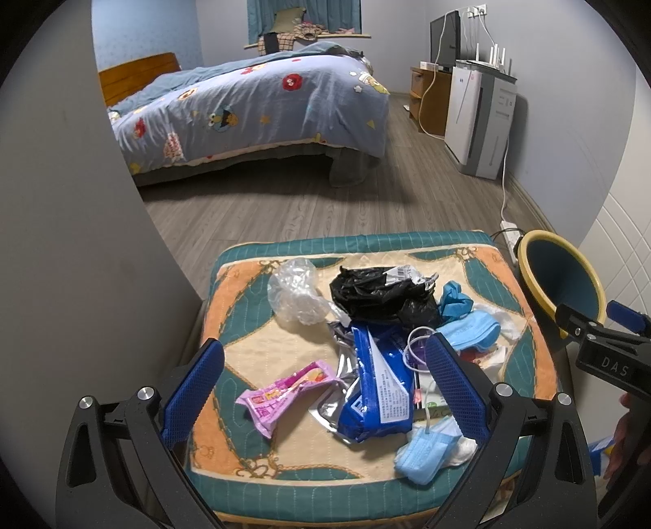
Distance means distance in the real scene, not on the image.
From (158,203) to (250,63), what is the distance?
33.61 inches

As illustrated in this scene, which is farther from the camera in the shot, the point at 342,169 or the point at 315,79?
the point at 342,169

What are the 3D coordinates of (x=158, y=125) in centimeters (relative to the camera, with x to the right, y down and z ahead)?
(-80.2, -68.6, 85.4)

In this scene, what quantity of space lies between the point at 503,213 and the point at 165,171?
164.0 cm

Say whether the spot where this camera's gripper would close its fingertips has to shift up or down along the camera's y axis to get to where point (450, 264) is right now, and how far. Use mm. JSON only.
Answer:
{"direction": "up", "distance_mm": 42}

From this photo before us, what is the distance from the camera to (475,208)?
2.931 feet

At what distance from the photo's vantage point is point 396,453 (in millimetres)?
212

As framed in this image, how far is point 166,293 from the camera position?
0.412 meters

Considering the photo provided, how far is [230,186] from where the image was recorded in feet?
3.489

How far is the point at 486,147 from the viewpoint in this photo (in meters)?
0.958

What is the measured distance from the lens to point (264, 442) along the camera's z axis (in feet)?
0.750

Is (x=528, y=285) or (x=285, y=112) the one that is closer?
(x=528, y=285)

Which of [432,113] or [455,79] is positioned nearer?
[455,79]

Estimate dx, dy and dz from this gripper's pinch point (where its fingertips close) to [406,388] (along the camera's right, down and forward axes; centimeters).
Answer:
(8.7, 9.5, 11.0)

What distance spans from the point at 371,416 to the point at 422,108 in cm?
184.8

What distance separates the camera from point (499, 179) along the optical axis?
3.537 feet

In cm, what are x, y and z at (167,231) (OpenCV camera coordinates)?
(-66.4, -15.4, 88.5)

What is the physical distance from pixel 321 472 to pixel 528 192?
4.251 feet

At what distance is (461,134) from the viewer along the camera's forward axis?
103.6 centimetres

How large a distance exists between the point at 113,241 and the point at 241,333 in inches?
9.66

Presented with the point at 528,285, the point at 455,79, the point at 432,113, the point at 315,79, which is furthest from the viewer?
the point at 432,113

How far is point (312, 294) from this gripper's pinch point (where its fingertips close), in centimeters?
18.1

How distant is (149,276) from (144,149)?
1.042 metres

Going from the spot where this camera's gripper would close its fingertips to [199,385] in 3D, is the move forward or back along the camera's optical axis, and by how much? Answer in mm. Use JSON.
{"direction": "back", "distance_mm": 50}

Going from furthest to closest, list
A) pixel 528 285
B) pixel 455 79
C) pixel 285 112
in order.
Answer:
pixel 455 79
pixel 285 112
pixel 528 285

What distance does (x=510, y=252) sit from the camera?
0.703 metres

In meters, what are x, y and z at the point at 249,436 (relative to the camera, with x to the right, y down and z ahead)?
(-0.088, 0.193, 0.232)
